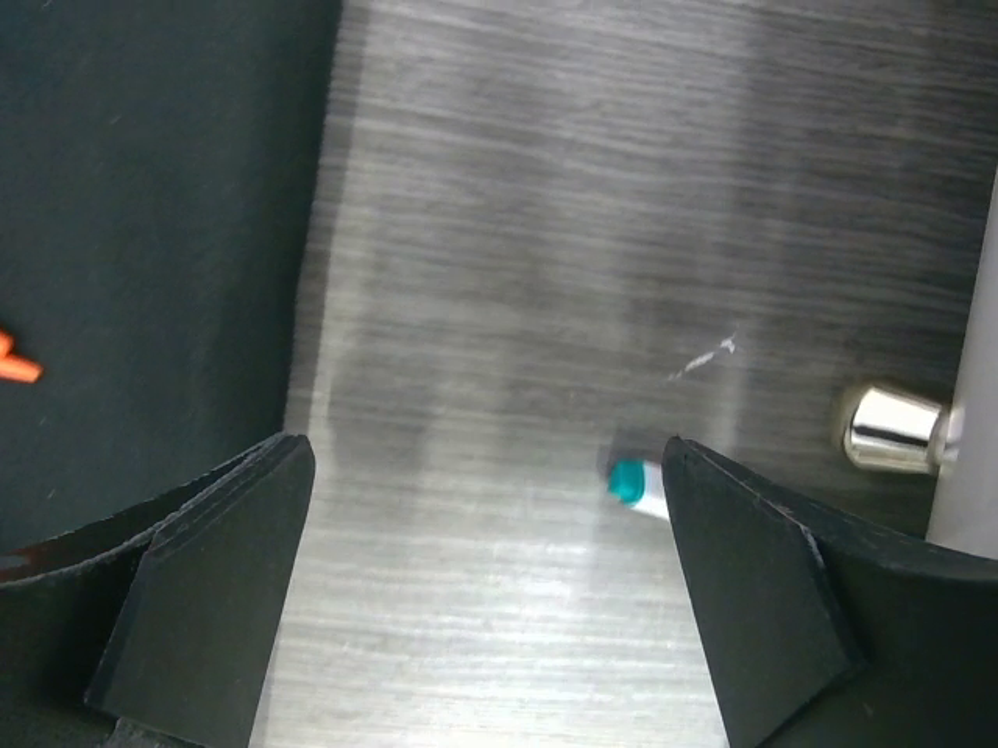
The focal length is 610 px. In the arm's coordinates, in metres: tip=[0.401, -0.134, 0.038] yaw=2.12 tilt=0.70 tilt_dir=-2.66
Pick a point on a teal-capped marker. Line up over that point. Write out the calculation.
Teal-capped marker: pixel (635, 482)
Spot straight below the gripper: (483, 429)
Error right in the image ≈ 0.041 m
Error up in the image ≈ -0.013 m
Image right, in the arm's axes = (cos(yaw), sin(yaw)) = (cos(2.12), sin(2.12)) = (-0.522, 0.853)
Image up, in the arm's axes = (-sin(yaw), cos(yaw)) = (-0.853, -0.522)
Move = error right * image right + error up * image up = 0.041 * (-0.522, 0.853) + (-0.013) * (-0.853, -0.522) = (-0.010, 0.042) m
Goal = tip + move = (0.401, -0.134) + (-0.010, 0.042) = (0.391, -0.092) m
Length of the move = sqrt((-0.010)^2 + 0.042^2) = 0.043 m
Already lined up (within 0.02 m)? 0.043 >= 0.02, so no
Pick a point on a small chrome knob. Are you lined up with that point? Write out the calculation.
Small chrome knob: pixel (889, 429)
Spot straight below the gripper: (483, 429)
Error right in the image ≈ 0.106 m
Error up in the image ≈ 0.003 m
Image right, in the arm's axes = (cos(yaw), sin(yaw)) = (cos(2.12), sin(2.12)) = (-0.522, 0.853)
Image up, in the arm's axes = (-sin(yaw), cos(yaw)) = (-0.853, -0.522)
Move = error right * image right + error up * image up = 0.106 * (-0.522, 0.853) + 0.003 * (-0.853, -0.522) = (-0.058, 0.089) m
Goal = tip + move = (0.401, -0.134) + (-0.058, 0.089) = (0.343, -0.045) m
Length of the move = sqrt((-0.058)^2 + 0.089^2) = 0.106 m
Lined up (within 0.02 m)? 0.106 >= 0.02, so no
